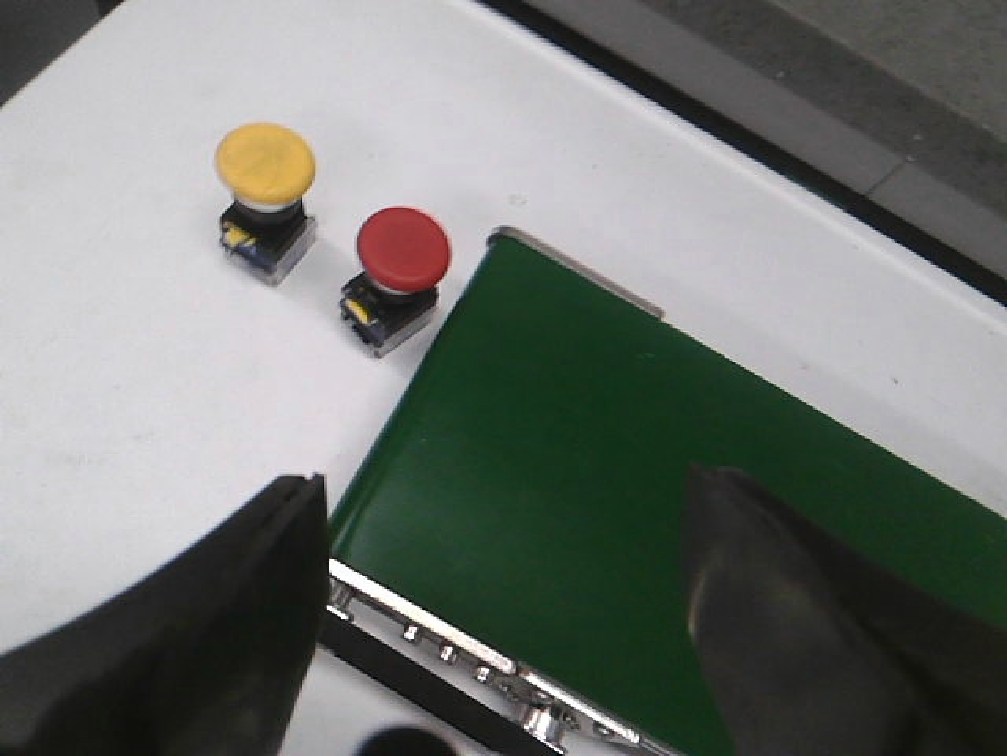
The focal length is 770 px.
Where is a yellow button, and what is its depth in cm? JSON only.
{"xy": [263, 161], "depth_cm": 30.9}
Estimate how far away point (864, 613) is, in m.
0.077
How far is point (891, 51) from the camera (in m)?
0.395
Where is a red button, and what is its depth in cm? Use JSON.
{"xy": [403, 248], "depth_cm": 30.9}
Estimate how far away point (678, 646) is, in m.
0.281
